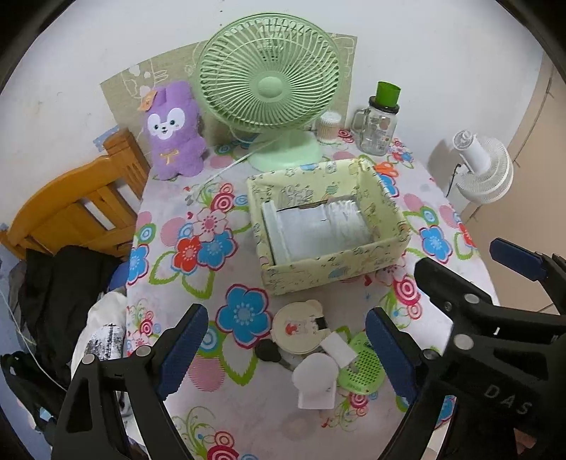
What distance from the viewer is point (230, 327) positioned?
288 millimetres

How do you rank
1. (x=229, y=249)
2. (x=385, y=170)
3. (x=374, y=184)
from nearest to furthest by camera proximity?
(x=374, y=184) < (x=229, y=249) < (x=385, y=170)

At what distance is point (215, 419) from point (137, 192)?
0.57 metres

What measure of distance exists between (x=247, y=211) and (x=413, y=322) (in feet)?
1.12

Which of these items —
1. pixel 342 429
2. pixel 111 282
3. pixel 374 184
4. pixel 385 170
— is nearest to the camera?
pixel 342 429

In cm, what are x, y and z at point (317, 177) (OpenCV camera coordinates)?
(5.0, -10.7, 32.2)

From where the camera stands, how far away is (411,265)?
0.33 meters

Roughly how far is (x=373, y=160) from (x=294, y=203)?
0.26 meters

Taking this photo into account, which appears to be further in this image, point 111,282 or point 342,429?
point 111,282

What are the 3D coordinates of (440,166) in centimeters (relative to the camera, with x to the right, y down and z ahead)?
(70.5, -36.7, 74.9)

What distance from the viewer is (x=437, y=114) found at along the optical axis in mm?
511

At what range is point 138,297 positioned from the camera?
0.31 m

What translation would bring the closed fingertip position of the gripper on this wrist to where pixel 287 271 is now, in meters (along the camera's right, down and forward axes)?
(0.003, -0.008, 0.106)

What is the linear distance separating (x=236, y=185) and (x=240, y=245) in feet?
0.47

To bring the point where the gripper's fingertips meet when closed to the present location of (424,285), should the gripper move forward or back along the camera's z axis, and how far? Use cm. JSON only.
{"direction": "back", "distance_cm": 3.3}

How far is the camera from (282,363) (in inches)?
10.38

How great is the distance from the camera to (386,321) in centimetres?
9.3

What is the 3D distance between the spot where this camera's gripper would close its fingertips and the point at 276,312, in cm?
17.9

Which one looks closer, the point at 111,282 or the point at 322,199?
the point at 322,199

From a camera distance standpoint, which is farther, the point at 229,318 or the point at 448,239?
the point at 448,239

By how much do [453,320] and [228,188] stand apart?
0.43 meters

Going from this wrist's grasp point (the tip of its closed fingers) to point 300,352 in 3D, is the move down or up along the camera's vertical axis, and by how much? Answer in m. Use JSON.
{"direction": "down", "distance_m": 0.105}

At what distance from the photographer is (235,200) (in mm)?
403

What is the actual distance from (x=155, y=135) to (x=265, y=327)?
0.43 m

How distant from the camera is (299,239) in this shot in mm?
349

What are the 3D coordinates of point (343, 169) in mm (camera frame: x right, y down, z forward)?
(92, -123, 319)

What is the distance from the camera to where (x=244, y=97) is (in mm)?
245
